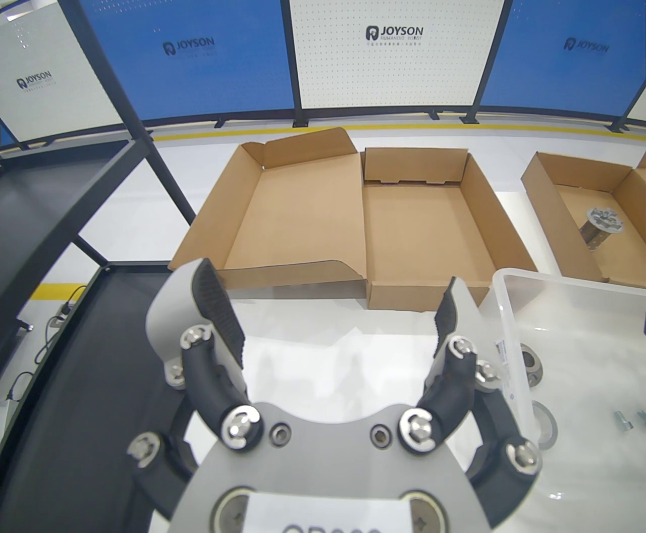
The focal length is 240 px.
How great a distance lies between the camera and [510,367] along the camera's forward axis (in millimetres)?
202

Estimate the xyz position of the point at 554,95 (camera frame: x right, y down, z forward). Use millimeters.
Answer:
(1748, -1287, 1604)

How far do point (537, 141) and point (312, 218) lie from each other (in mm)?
2153

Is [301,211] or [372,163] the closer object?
[301,211]

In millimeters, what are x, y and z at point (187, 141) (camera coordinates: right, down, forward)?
(-964, -923, 1711)

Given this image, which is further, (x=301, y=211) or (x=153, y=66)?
(x=153, y=66)

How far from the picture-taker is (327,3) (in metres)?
1.28

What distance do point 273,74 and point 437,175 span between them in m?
1.62

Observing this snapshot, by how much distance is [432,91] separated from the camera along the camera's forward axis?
5.467 feet

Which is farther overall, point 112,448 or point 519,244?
point 112,448

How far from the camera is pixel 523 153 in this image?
4.992ft

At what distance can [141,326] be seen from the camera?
0.55 meters

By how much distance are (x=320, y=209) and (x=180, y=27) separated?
1.82m

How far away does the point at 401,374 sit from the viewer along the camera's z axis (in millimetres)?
283

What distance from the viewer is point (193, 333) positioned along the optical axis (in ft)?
0.27

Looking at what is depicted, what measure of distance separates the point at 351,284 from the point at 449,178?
32.5 cm

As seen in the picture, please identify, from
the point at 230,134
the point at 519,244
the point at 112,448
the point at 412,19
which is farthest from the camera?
the point at 230,134

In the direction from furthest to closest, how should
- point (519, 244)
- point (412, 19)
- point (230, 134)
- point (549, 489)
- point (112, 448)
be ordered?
point (230, 134) → point (412, 19) → point (112, 448) → point (519, 244) → point (549, 489)

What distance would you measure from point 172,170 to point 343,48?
4.370 ft

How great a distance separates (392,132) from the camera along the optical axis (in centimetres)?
171.8

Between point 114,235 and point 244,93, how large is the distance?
1251 millimetres

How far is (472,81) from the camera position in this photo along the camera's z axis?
1.60 metres

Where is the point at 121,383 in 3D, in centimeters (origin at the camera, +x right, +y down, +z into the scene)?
(-40.4, 23.7, 46.7)
